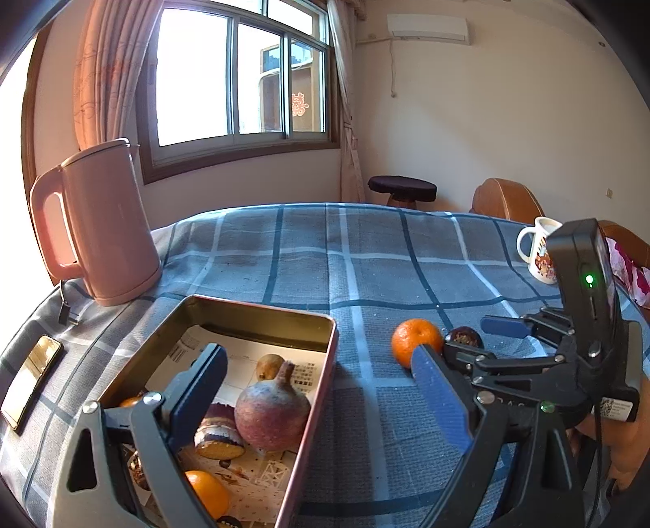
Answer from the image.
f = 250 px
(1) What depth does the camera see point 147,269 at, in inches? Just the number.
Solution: 12.2
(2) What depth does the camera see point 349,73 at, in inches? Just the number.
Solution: 65.8
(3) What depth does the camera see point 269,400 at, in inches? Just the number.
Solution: 5.0
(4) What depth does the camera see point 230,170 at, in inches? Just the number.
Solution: 47.9
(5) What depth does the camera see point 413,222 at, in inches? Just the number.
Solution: 15.4
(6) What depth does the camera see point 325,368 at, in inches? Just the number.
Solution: 6.0
